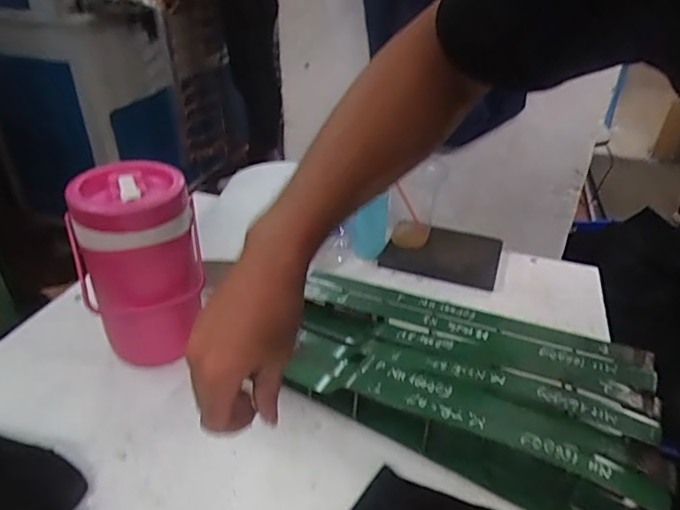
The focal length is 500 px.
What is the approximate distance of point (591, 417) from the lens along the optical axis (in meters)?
0.51

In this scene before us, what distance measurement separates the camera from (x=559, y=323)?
838mm

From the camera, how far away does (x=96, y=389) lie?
662 millimetres

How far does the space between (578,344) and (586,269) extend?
1.165 ft

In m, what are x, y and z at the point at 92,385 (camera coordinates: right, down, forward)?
(-0.328, 0.173, 0.667)

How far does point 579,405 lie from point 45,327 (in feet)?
2.33

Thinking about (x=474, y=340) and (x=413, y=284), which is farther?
(x=413, y=284)

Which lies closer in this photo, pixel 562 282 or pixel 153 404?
pixel 153 404

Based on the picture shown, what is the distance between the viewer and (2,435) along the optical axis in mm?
553

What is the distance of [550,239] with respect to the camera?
1.11 metres

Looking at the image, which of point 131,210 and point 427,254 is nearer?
point 131,210

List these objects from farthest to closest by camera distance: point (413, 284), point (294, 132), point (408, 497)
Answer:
point (294, 132) → point (413, 284) → point (408, 497)

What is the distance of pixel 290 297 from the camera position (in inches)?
14.46

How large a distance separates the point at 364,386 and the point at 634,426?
0.914ft

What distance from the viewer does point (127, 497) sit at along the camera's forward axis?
0.54 meters

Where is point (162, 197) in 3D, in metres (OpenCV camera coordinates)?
(-0.205, -0.067, 0.580)

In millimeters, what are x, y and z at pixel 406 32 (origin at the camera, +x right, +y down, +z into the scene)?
(54, -179, 405)

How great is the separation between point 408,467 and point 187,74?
6.826 feet

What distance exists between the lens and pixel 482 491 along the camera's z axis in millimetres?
546

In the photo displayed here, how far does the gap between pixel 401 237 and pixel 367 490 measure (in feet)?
1.71

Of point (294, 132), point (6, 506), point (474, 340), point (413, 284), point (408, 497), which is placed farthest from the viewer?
point (294, 132)

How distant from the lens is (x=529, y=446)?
1.621 ft

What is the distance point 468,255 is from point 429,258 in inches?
2.78
